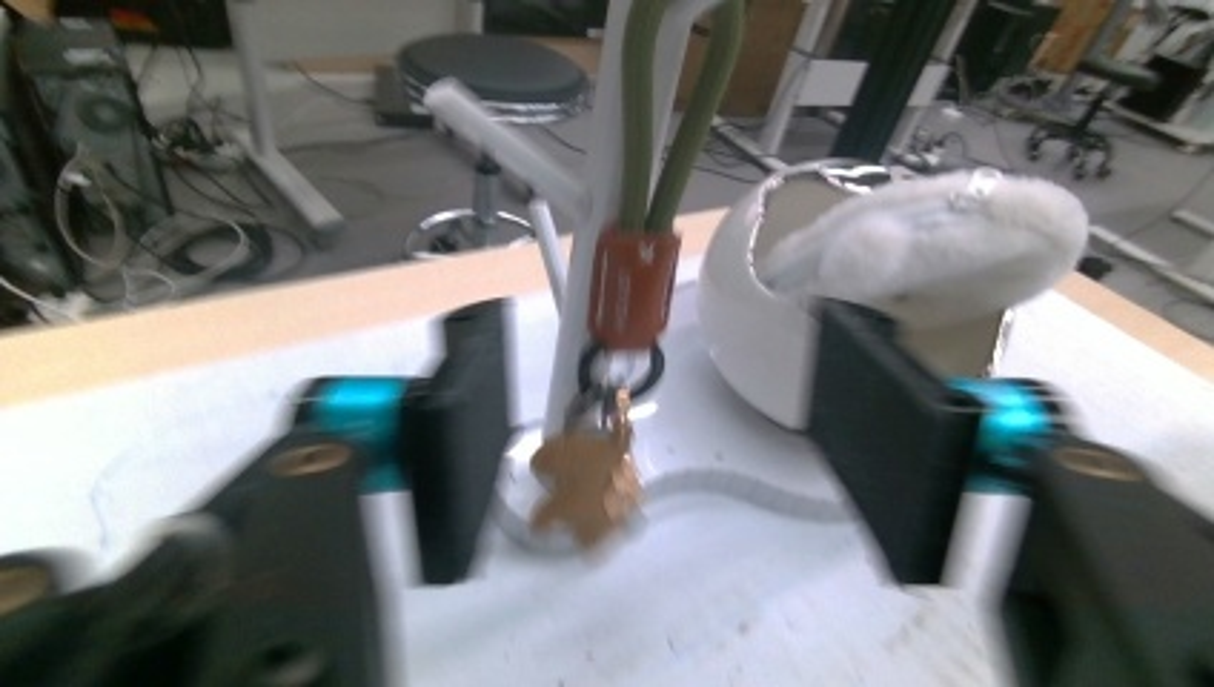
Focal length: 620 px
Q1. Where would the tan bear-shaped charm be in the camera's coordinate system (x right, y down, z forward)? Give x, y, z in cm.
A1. (-0.2, 3.8, 18.9)

